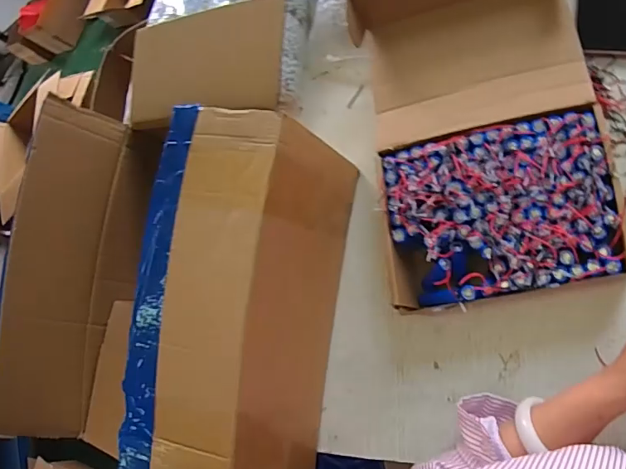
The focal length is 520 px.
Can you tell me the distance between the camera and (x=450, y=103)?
47.5cm

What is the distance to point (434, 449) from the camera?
1.526 feet

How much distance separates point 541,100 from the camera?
1.391 ft

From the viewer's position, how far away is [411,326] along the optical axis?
49.9 cm

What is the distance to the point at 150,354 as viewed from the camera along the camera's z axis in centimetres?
43.4

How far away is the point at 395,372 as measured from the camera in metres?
0.50

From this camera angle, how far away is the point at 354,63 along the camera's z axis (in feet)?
2.02

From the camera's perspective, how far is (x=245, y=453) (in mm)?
408

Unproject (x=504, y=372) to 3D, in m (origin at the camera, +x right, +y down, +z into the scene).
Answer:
(0.175, 0.130, 0.443)

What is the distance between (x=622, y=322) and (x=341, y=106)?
1.317ft

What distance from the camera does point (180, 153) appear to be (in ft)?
1.51

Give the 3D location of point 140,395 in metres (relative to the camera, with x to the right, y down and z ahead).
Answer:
(-0.163, 0.138, 0.432)

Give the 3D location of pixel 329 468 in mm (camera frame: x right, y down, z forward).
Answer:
(11, 388, 798)

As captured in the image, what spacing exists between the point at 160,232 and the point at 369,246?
222mm
